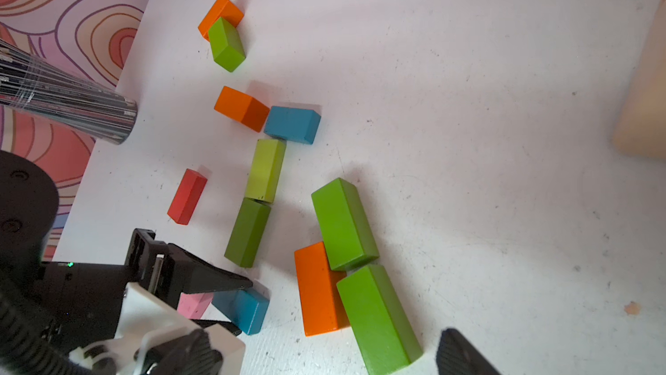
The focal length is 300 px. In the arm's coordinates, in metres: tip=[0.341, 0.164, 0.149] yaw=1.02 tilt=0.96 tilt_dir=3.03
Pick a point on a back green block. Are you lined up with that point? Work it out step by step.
Back green block: pixel (387, 343)
Where the gripper would land, going straight down: (431, 321)
Offset right in the image: about -0.021 m
Offset up in the image: about -0.011 m
Image right, in the arm's axes = (cos(yaw), sin(yaw)) = (cos(1.02), sin(1.02)) = (0.523, 0.852)
Image up, in the arm's axes = (-sin(yaw), cos(yaw)) = (-0.852, 0.523)
Move = offset right * image right + offset up * image up = -0.021 * (0.523, 0.852) + (-0.011) * (-0.852, 0.523) = (-0.002, -0.024) m
New position = tip + move = (0.341, 0.164) + (-0.002, -0.024) = (0.339, 0.140) m
Length of the move = sqrt((-0.002)^2 + (-0.024)^2) = 0.024 m
Lined up (within 0.02 m)? 0.024 >= 0.02, so no
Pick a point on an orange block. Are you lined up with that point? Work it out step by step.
Orange block: pixel (325, 317)
Where the gripper would land, going straight down: (431, 321)
Offset right in the image: about -0.068 m
Offset up in the image: about 0.002 m
Image right, in the arm's axes = (cos(yaw), sin(yaw)) = (cos(1.02), sin(1.02)) = (0.523, 0.852)
Image up, in the arm's axes = (-sin(yaw), cos(yaw)) = (-0.852, 0.523)
Move = offset right * image right + offset up * image up = -0.068 * (0.523, 0.852) + 0.002 * (-0.852, 0.523) = (-0.037, -0.057) m
New position = tip + move = (0.341, 0.164) + (-0.037, -0.057) = (0.304, 0.107) m
Length of the move = sqrt((-0.037)^2 + (-0.057)^2) = 0.068 m
Lined up (within 0.02 m)? 0.068 >= 0.02, so no
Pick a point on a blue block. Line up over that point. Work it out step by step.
Blue block: pixel (292, 125)
Where the gripper would land, going straight down: (431, 321)
Offset right in the image: about -0.113 m
Offset up in the image: about 0.165 m
Image right, in the arm's axes = (cos(yaw), sin(yaw)) = (cos(1.02), sin(1.02)) = (0.523, 0.852)
Image up, in the arm's axes = (-sin(yaw), cos(yaw)) = (-0.852, 0.523)
Move = offset right * image right + offset up * image up = -0.113 * (0.523, 0.852) + 0.165 * (-0.852, 0.523) = (-0.200, -0.010) m
New position = tip + move = (0.341, 0.164) + (-0.200, -0.010) = (0.141, 0.154) m
Length of the move = sqrt((-0.200)^2 + (-0.010)^2) = 0.200 m
Already lined up (within 0.02 m)? 0.200 >= 0.02, so no
